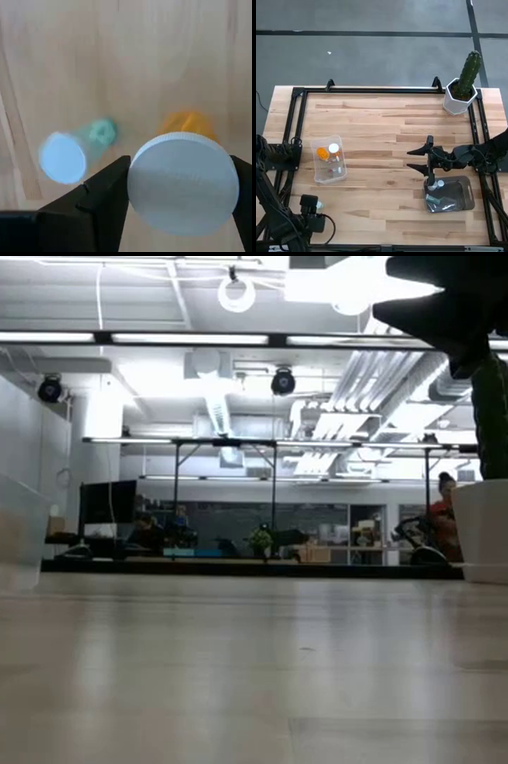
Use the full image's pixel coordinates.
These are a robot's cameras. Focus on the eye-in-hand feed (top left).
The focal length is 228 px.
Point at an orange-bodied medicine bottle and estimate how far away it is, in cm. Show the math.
Pixel: (183, 183)
Endpoints: (155, 137), (211, 232)
Size in the image = sqrt((211 - 155)**2 + (232 - 137)**2) = 110 px
Actual size ~ 4.4 cm
Distance = focal length * actual size / size in the image = 228 * 4.4 / 110 = 9.1 cm
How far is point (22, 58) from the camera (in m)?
0.172
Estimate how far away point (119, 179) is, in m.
0.084
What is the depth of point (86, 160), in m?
0.117
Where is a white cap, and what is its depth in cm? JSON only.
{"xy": [74, 150], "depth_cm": 11.4}
